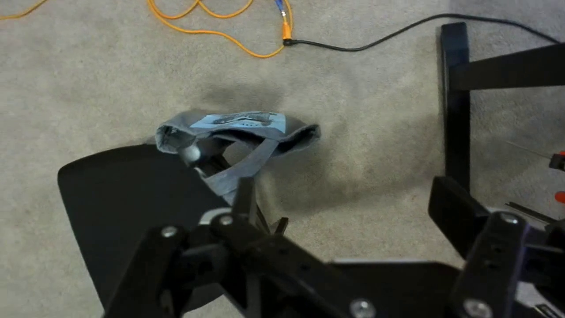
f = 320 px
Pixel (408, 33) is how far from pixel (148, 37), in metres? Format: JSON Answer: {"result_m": 1.01}
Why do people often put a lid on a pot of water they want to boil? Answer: The lid traps heat, so the water boils sooner.
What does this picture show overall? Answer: A view down past dark gripper parts to a grey floor with a crumpled grey fabric item on a black surface, plus orange and black cables and a black frame.
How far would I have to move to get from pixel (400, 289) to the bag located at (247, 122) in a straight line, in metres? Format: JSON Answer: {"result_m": 0.63}
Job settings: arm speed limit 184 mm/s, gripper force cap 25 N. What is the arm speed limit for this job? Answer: 184 mm/s
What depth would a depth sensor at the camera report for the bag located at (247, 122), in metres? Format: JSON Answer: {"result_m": 0.70}
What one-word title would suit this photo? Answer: Workshop
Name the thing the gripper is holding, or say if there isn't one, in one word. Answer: Nothing
